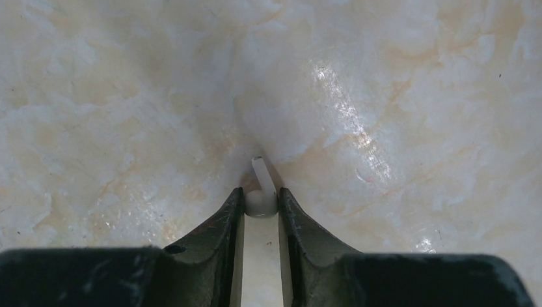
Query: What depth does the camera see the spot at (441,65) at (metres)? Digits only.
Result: 0.134
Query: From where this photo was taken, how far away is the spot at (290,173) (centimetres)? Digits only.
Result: 14.9
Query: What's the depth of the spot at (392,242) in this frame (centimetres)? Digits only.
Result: 15.8
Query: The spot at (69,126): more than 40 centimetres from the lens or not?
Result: No
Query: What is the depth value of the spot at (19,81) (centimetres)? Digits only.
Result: 14.0
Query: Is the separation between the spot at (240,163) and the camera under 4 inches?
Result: No
